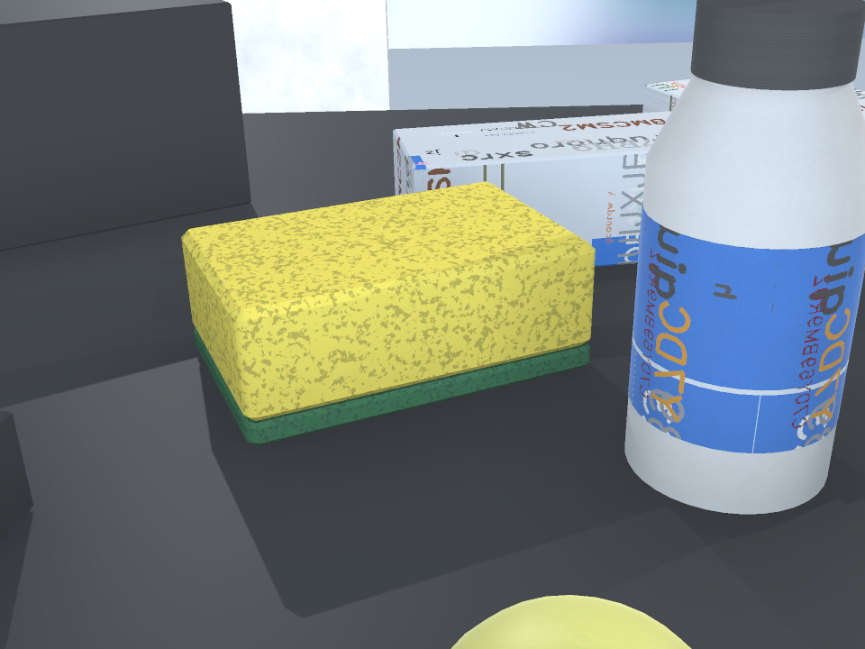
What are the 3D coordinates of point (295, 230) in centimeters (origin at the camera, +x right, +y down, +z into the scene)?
(-3.6, -2.5, 26.9)

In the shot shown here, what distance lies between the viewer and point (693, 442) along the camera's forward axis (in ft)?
0.682

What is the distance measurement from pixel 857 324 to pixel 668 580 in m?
0.133

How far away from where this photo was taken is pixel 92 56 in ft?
1.135

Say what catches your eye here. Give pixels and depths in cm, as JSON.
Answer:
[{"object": "sponge", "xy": [385, 306], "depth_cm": 23.7}]

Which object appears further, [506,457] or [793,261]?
[506,457]

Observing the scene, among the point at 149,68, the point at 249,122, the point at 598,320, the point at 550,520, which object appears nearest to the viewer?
the point at 550,520

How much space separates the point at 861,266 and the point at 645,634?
105mm

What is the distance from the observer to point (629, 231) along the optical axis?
328mm

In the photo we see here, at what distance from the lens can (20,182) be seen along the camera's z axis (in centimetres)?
34.9

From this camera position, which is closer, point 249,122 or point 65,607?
point 65,607

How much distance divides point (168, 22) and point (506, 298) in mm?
181

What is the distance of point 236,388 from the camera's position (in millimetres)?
238

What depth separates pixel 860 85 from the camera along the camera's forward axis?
12.599 feet

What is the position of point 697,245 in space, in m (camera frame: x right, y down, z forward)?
(0.050, -0.015, 0.192)

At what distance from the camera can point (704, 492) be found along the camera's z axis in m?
0.212

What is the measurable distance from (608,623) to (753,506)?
0.098 metres

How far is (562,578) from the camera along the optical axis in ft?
0.638
